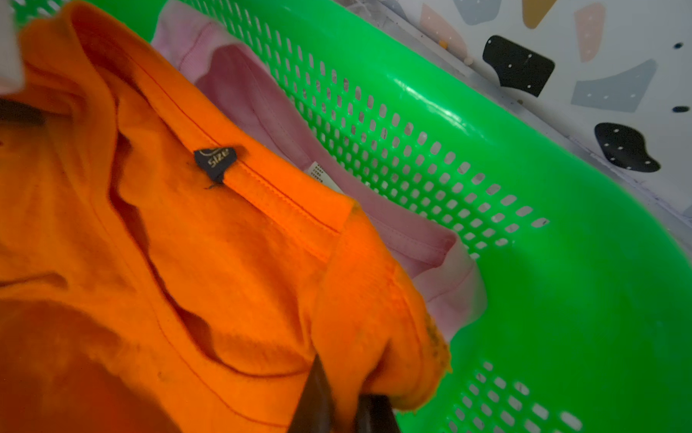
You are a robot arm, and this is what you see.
(1) what is distance of the spot at (535,152) to the camera
Solution: Along the camera's viewing axis, the spot at (535,152) is 9.7 cm out.
(2) Kindly provide the distance between the spot at (191,412) and the pink shirt @ (260,101).
Solution: Taking depth into account, the spot at (191,412) and the pink shirt @ (260,101) are 16.1 cm apart.
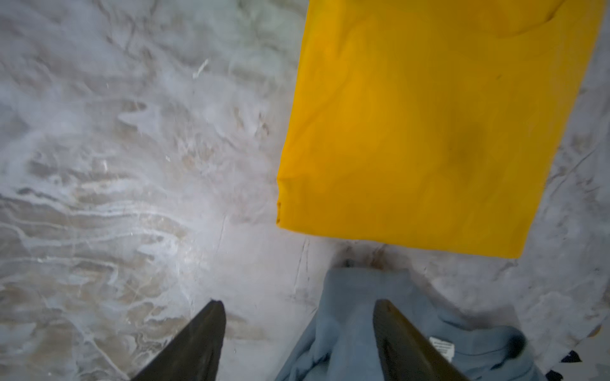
(3) what is distance of the yellow tee @ (429,132) to the camera
Solution: Along the camera's viewing axis, the yellow tee @ (429,132) is 17.6 cm out.
(4) Kindly provide the distance between the yellow tee @ (429,132) and the spot at (397,71).
Solution: Taking depth into account, the yellow tee @ (429,132) and the spot at (397,71) are 5.3 cm apart.
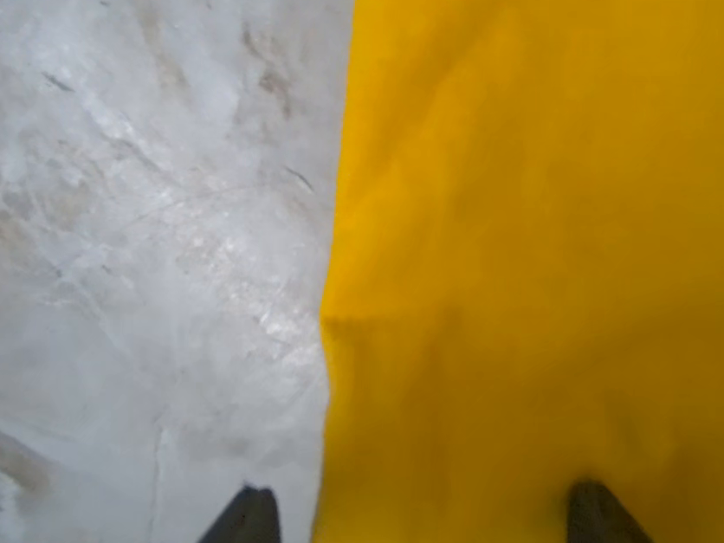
(5) what is distance of the spot at (260,294) to the camera
Solution: Along the camera's viewing axis, the spot at (260,294) is 12.0 cm out.
(6) Kindly provide the distance between the spot at (343,103) and the spot at (164,456).
Solution: Taking depth into account, the spot at (343,103) and the spot at (164,456) are 8.4 cm apart.
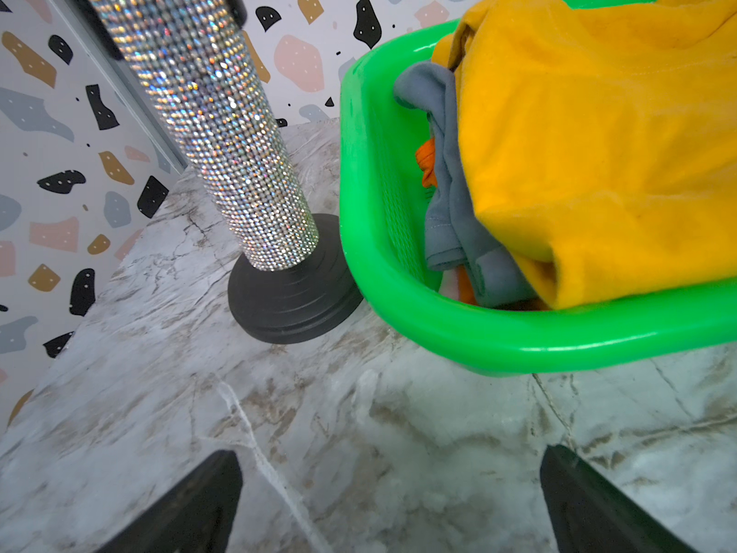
(7) what is distance of the spot at (715,321) to the camera
Solution: Along the camera's viewing axis, the spot at (715,321) is 6.8 cm out.
(8) Kindly provide the distance between the spot at (715,321) and the slate grey-blue tee @ (453,211).
Solution: Taking depth into account, the spot at (715,321) and the slate grey-blue tee @ (453,211) are 11.8 cm apart.
